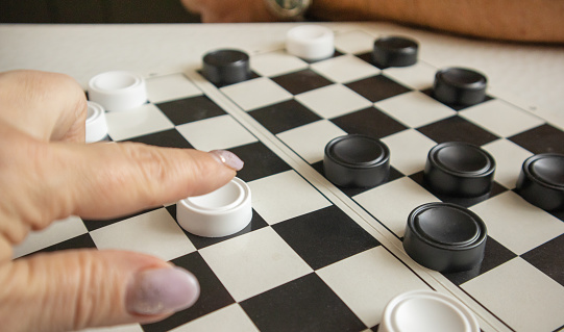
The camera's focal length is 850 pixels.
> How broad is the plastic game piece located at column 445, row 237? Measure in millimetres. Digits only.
24
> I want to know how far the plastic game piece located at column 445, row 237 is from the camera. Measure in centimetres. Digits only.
25.2
